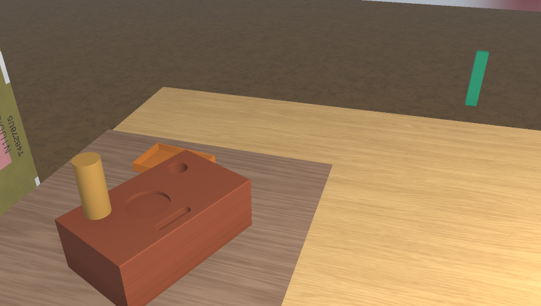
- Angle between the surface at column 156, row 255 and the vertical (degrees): 0 degrees
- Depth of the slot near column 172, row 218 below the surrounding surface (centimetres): 0.7 centimetres
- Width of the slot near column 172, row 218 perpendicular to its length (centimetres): 1.0 centimetres
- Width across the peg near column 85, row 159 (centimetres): 2.3 centimetres
